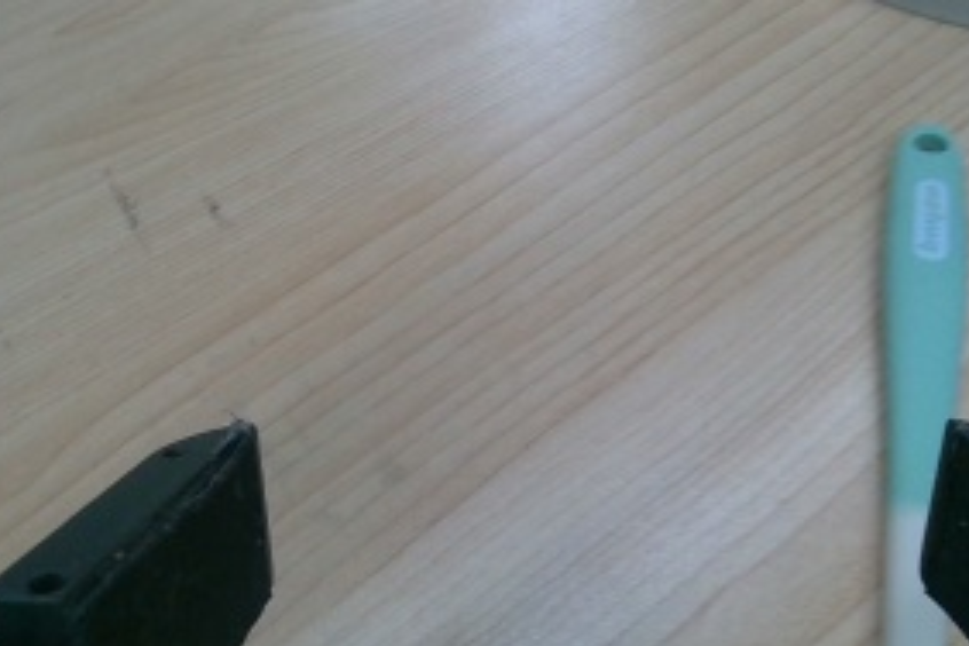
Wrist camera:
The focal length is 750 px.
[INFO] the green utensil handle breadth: 15 mm
